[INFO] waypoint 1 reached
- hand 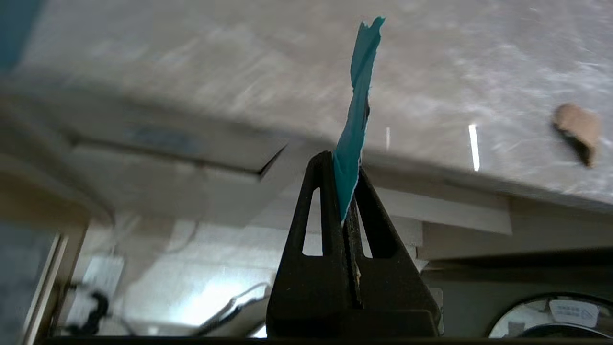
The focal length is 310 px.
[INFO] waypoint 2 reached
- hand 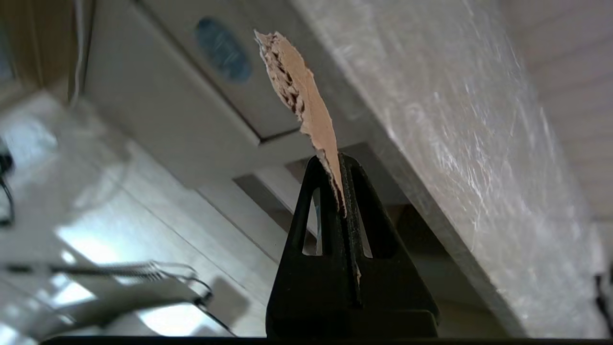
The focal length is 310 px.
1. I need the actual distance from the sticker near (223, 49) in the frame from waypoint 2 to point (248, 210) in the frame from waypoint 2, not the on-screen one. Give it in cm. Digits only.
81.2
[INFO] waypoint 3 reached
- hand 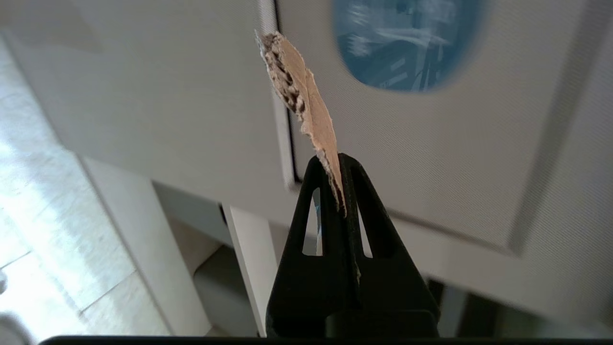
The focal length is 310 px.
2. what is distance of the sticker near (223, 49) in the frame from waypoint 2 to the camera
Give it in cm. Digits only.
39.4
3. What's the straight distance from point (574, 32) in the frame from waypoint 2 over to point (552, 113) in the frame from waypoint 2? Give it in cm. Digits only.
19.5
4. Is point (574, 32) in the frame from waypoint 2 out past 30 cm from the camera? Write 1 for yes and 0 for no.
1
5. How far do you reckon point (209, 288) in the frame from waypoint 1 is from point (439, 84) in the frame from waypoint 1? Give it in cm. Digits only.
92.3
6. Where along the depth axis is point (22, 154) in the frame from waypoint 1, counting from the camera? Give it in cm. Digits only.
37.3
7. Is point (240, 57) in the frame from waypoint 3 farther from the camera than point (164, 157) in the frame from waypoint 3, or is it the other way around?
point (164, 157) in the frame from waypoint 3
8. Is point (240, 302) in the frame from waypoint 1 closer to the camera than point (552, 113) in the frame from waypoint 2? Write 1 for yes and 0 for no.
0
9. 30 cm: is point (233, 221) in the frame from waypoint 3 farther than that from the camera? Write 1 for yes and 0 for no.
1
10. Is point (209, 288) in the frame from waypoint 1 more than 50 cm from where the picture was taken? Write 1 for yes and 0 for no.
1
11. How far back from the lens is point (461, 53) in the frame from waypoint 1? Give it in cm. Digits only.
45.2
